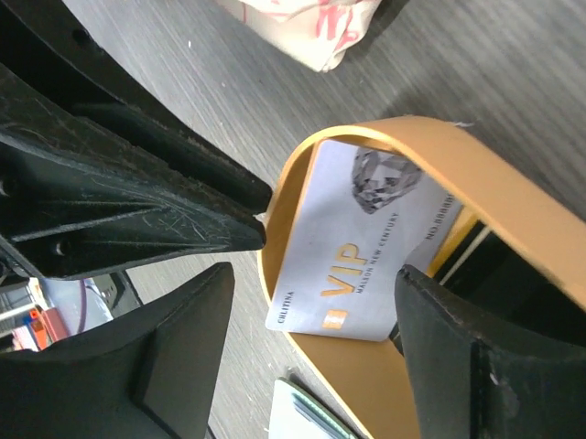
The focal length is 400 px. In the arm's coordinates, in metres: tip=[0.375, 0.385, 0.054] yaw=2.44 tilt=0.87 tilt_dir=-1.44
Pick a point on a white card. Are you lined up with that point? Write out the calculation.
White card: at (348, 247)
Going straight down, the gripper lands at: (311, 272)
Gap right in the image ≈ 0.012 m
Gap up in the image ≈ 0.011 m
Image right, in the arm's axes = (cos(yaw), sin(yaw)) = (cos(2.44), sin(2.44)) = (-0.764, 0.645)
Image up, in the arm's axes = (-sin(yaw), cos(yaw)) = (-0.645, -0.764)
Move = gap right × image right + gap up × image up = 0.012 × (-0.764, 0.645) + 0.011 × (-0.645, -0.764) = (-0.016, -0.001) m
New position = tip + move = (0.375, 0.385) + (-0.016, -0.001) = (0.359, 0.384) m
Distance to move = √((-0.016)² + (-0.001)²) = 0.016 m
Lined up (within 0.02 m)? 0.016 < 0.02, so yes
